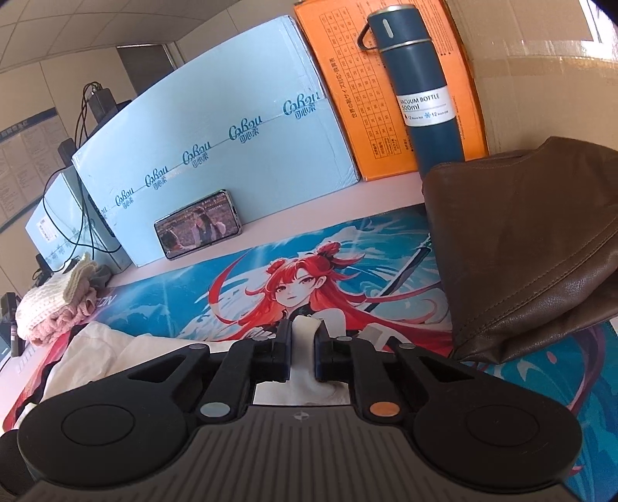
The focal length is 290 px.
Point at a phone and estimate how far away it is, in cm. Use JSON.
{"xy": [197, 230], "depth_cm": 46.1}
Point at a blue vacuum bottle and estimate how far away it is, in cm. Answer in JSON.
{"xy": [421, 89], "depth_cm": 26.1}
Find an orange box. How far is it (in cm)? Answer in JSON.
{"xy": [348, 97], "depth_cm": 35.3}
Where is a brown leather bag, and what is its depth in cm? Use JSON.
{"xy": [522, 247], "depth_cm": 13.3}
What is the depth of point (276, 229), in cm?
40.3
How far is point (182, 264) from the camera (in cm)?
44.8
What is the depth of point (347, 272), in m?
0.258
